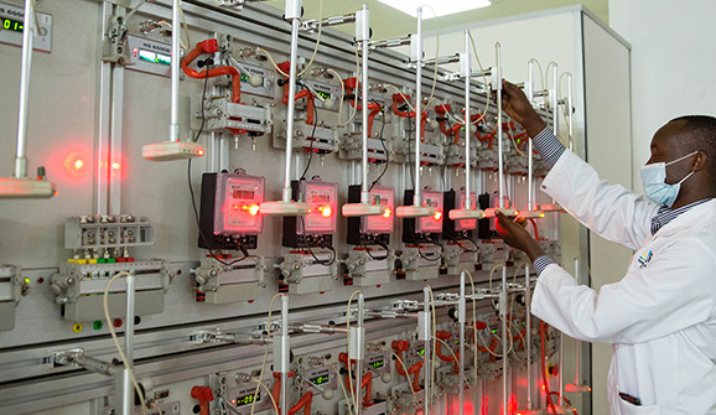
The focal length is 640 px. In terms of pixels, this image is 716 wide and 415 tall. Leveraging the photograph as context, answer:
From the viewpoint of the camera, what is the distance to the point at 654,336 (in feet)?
6.04

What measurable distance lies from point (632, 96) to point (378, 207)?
8.65 ft

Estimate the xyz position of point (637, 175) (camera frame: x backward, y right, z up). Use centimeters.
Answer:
(-375, 167, 19)

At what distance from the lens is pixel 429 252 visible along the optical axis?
2538mm

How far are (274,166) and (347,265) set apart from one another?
43 cm

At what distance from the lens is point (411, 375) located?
7.91 ft

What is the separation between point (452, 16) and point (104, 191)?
4.48 metres

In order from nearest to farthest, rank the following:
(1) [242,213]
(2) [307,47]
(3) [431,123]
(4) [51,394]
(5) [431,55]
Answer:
(4) [51,394], (1) [242,213], (2) [307,47], (3) [431,123], (5) [431,55]

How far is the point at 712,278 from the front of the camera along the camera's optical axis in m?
1.80

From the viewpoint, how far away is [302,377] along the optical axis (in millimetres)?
2000

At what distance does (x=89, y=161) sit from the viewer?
1584mm

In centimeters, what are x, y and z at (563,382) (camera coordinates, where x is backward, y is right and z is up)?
(-307, 99, -84)

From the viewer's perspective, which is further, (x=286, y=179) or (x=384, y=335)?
(x=384, y=335)

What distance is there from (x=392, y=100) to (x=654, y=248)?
1.08 meters

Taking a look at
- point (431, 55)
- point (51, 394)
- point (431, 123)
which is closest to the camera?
point (51, 394)

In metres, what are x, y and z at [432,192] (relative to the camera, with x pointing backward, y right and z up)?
(-2.55, 0.30, 0.06)

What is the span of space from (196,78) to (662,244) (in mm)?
1452

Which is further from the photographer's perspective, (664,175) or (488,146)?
(488,146)

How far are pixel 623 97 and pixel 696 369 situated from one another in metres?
2.28

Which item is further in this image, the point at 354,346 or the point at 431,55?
the point at 431,55

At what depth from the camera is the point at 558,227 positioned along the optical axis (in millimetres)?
3537

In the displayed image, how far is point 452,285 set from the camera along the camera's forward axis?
2.83m

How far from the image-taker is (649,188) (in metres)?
2.04
